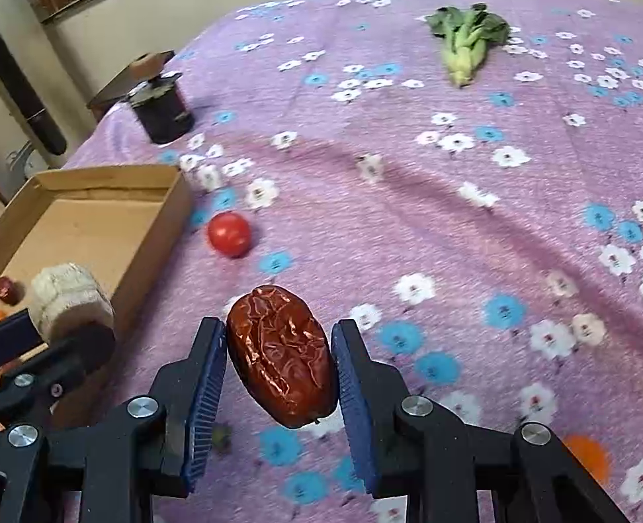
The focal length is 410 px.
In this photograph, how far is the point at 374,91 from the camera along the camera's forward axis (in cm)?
35.8

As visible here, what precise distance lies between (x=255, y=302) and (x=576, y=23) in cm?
53.1

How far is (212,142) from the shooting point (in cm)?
36.2

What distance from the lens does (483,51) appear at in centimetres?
34.4

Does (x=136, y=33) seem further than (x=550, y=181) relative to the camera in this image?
Yes

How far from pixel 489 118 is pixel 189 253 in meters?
0.259

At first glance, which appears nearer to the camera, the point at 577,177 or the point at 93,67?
the point at 577,177

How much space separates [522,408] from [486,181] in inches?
6.00

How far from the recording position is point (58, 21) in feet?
4.721

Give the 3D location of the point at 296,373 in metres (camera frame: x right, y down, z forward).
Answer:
(-0.006, 0.030, 0.107)

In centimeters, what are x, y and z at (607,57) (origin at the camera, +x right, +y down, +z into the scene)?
(32.1, -20.7, 32.1)

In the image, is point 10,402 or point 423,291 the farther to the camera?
point 423,291

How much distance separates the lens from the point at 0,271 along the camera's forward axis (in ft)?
1.013

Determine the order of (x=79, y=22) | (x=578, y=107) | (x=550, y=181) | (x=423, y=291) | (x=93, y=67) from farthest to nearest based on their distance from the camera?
(x=93, y=67), (x=79, y=22), (x=578, y=107), (x=550, y=181), (x=423, y=291)

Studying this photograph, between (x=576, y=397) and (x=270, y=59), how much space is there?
1.562 feet

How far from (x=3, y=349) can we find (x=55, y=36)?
7.150 feet

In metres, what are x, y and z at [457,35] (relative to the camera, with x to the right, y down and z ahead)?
(0.147, -0.227, 0.357)

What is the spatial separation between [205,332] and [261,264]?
0.154 metres

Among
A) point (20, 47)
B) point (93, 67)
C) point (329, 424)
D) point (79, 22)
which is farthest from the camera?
point (93, 67)

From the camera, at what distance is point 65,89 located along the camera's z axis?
1560mm

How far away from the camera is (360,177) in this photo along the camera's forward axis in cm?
28.4

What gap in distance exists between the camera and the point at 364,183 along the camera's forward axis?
28.1 cm

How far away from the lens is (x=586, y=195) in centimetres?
22.9
